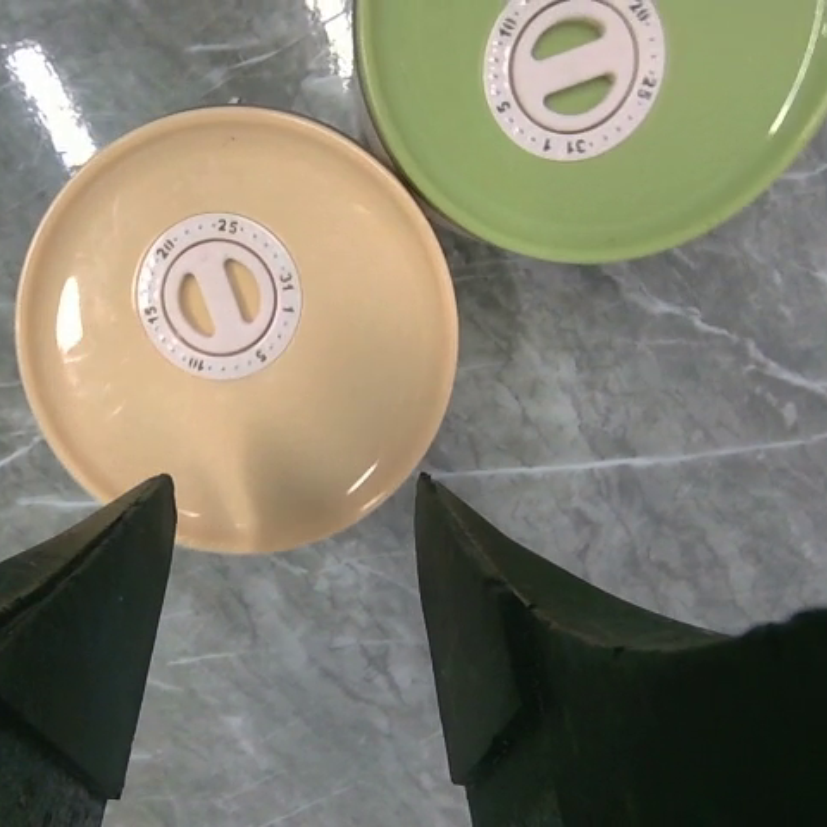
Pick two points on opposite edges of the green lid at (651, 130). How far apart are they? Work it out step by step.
Physical size ≈ 10.2 cm
Endpoints: (378, 130), (814, 130)
Apparent size = 814 − 378 = 436 px
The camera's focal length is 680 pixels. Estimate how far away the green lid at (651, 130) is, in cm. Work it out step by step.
Distance = focal length × physical size / apparent size = 680 × 10.2 / 436 = 15.9 cm
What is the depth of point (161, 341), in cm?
18.1
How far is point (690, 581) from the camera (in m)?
0.271
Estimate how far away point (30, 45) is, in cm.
22.6
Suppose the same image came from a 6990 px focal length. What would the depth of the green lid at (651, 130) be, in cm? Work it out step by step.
Distance = focal length × physical size / apparent size = 6990 × 10.2 / 436 = 163.5 cm
